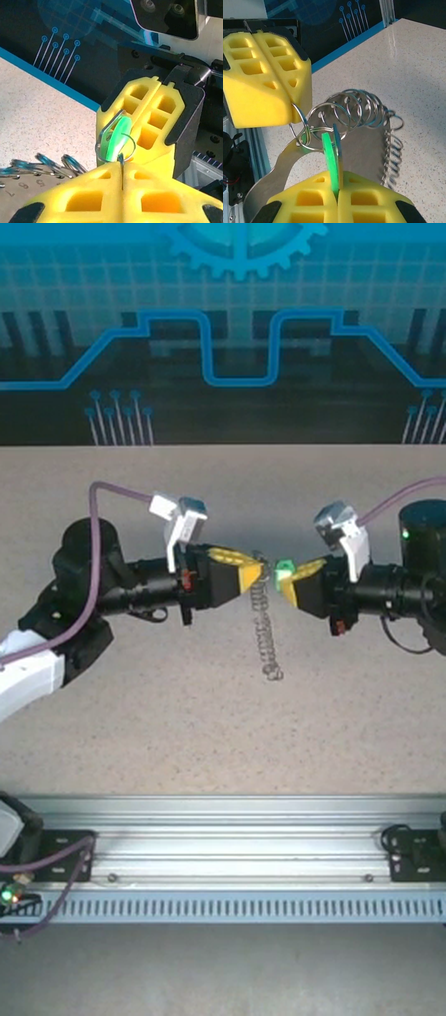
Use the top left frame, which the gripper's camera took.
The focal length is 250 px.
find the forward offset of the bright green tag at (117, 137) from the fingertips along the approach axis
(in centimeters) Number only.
3

